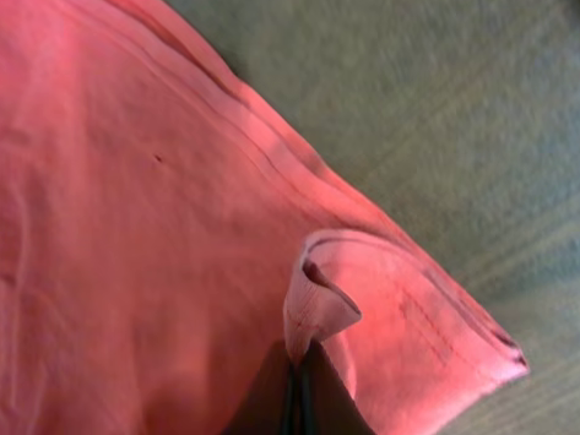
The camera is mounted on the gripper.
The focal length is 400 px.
the surface at 115,385 vs the surface at 185,20 depth delta	5 cm.
the surface at 158,53 vs the surface at 434,359 depth delta	4 cm.
lens-to-surface at 237,174 distance	17 cm.
